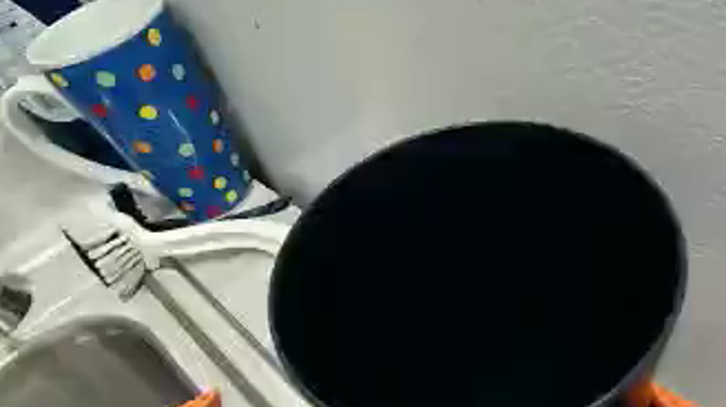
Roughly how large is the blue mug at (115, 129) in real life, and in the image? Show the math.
Real size ≈ 12.6 cm
Endpoints: (55, 162), (208, 79)
Size in pixels = sqrt((208 - 55)^2 + (162 - 79)^2) = 174 px
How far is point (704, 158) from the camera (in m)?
0.128
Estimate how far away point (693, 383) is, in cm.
19.4
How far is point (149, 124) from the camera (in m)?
0.335
